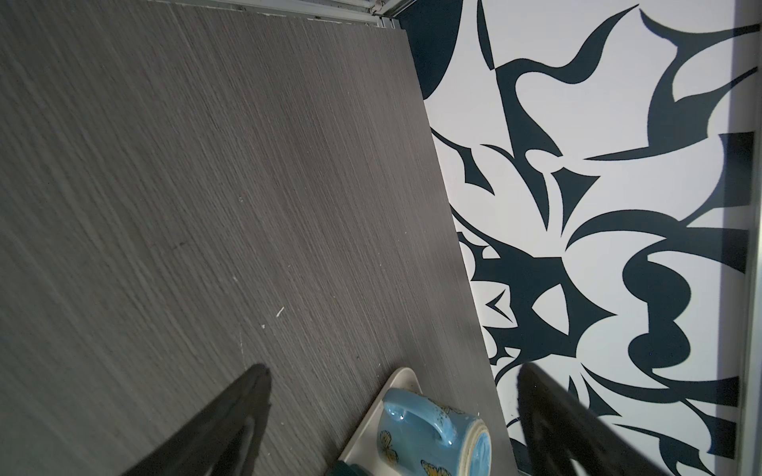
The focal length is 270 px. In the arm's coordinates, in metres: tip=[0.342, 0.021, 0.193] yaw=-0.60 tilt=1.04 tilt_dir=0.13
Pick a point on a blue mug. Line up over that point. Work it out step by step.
Blue mug: at (429, 428)
Where the gripper would land: (201, 322)
Error right in the image ≈ 0.207 m
Error up in the image ≈ -0.130 m
Image right, in the arm's axes = (cos(yaw), sin(yaw)) = (cos(-0.60), sin(-0.60)) = (0.825, -0.565)
Image up, in the arm's axes = (-sin(yaw), cos(yaw)) = (0.565, 0.825)
Move = error right · image right + error up · image up = 0.207 · (0.825, -0.565) + (-0.130) · (0.565, 0.825) = (0.097, -0.224) m
Target = tip + move = (0.342, 0.021) + (0.097, -0.224) = (0.439, -0.203) m
Distance to move = √(0.097² + (-0.224)²) = 0.244 m
Already lined up (within 0.02 m)? 0.244 ≥ 0.02, so no
